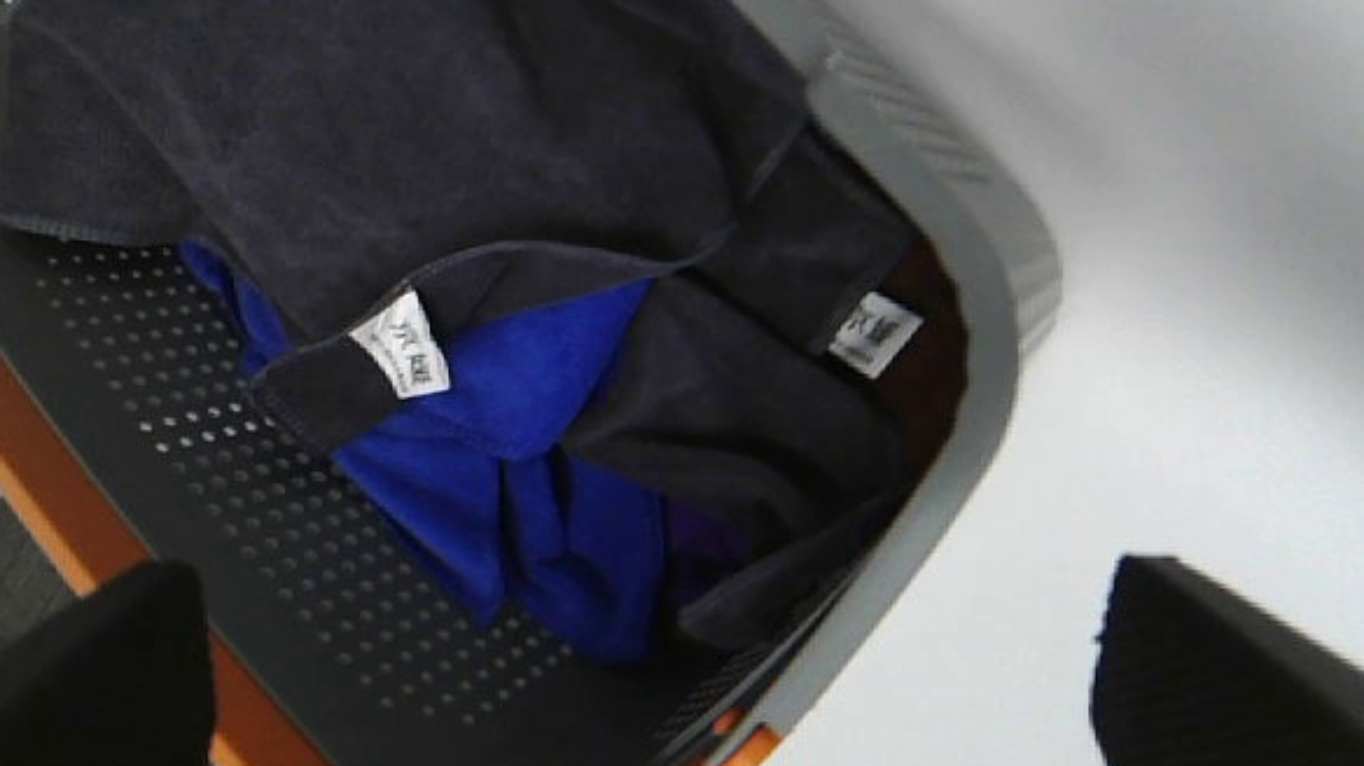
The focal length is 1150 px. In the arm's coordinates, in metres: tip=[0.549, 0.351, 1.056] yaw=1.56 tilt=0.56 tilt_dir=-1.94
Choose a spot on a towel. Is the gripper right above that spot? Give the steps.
Towel: pixel (381, 64)
Going straight down, the gripper lands at: (967, 411)
Gap right in the image ~ -0.219 m
Gap up in the image ~ 0.075 m
Image right, in the arm's axes = (cos(yaw), sin(yaw)) = (cos(1.56), sin(1.56)) = (0.011, 1.000)
Image up, in the arm's axes = (-sin(yaw), cos(yaw)) = (-1.000, 0.011)
Move = gap right * image right + gap up * image up = -0.219 * (0.011, 1.000) + 0.075 * (-1.000, 0.011) = (-0.077, -0.218) m
Target = tip + move = (0.549, 0.351) + (-0.077, -0.218) = (0.472, 0.133) m
Distance to move = sqrt((-0.077)**2 + (-0.218)**2) = 0.231 m
Lined up (within 0.02 m)? 0.231 >= 0.02, so no
